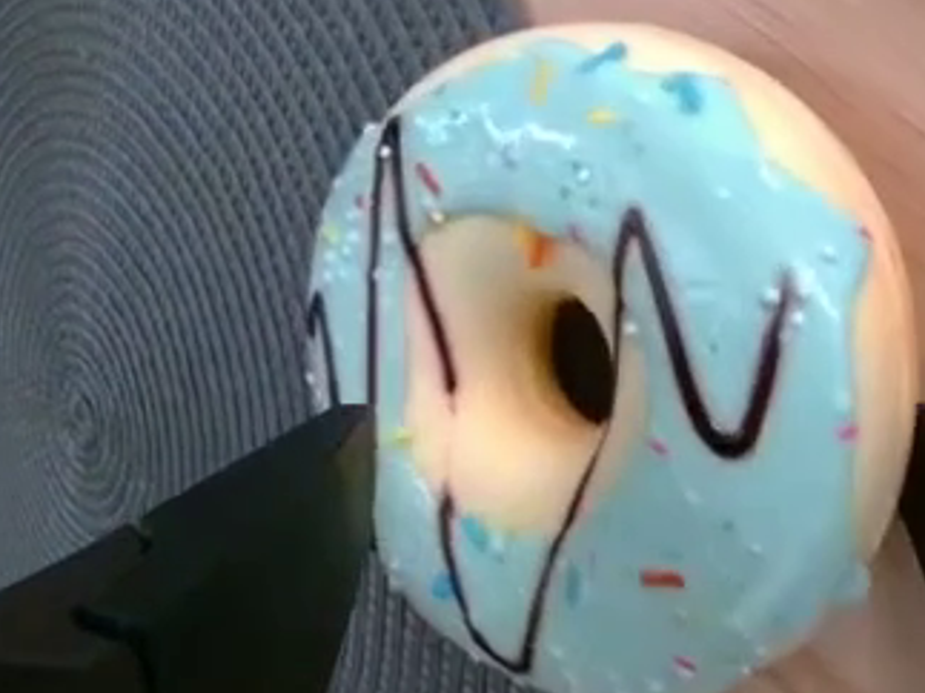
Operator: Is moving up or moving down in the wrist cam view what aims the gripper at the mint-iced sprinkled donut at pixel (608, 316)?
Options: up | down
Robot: up
